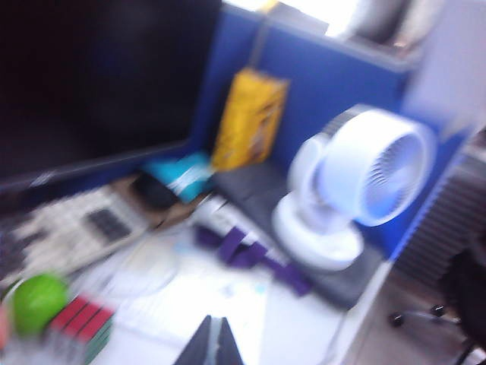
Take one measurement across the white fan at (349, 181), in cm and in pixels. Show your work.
Real size ≈ 22.4 cm
Edge pixels: (308, 140), (389, 220)
Size in pixels = √((389 − 308)² + (220 − 140)²) = 114 px
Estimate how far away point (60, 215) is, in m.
0.615
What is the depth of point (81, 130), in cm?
48.7
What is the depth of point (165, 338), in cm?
52.6
